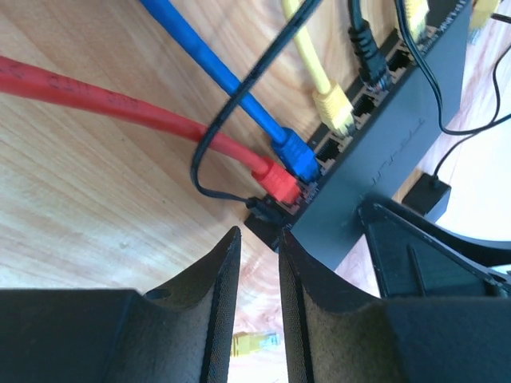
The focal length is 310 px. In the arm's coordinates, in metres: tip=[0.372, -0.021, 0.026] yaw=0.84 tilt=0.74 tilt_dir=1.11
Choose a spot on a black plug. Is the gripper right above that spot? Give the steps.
Black plug: at (375, 75)
Where the gripper would land: (235, 217)
Error right in the picture ≈ 0.075 m
Error up in the picture ≈ 0.060 m
Picture right, in the arm's axes = (cos(yaw), sin(yaw)) = (cos(0.84), sin(0.84)) = (0.667, 0.745)
Picture up, in the arm's axes = (-sin(yaw), cos(yaw)) = (-0.745, 0.667)
Move = error right × picture right + error up × picture up = 0.075 × (0.667, 0.745) + 0.060 × (-0.745, 0.667) = (0.005, 0.096) m
New position = tip + move = (0.372, -0.021) + (0.005, 0.096) = (0.377, 0.075) m
Length of the move = √(0.005² + 0.096²) = 0.096 m
Lined up (within 0.02 m)? 0.096 ≥ 0.02, so no
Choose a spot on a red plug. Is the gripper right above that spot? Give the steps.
Red plug: at (277, 181)
Where the gripper would land: (235, 217)
Error right in the picture ≈ 0.011 m
Error up in the picture ≈ 0.026 m
Picture right, in the arm's axes = (cos(yaw), sin(yaw)) = (cos(0.84), sin(0.84)) = (0.667, 0.745)
Picture up, in the arm's axes = (-sin(yaw), cos(yaw)) = (-0.745, 0.667)
Move = error right × picture right + error up × picture up = 0.011 × (0.667, 0.745) + 0.026 × (-0.745, 0.667) = (-0.012, 0.026) m
New position = tip + move = (0.372, -0.021) + (-0.012, 0.026) = (0.360, 0.005) m
Length of the move = √((-0.012)² + 0.026²) = 0.029 m
Lined up (within 0.02 m)? 0.029 ≥ 0.02, so no
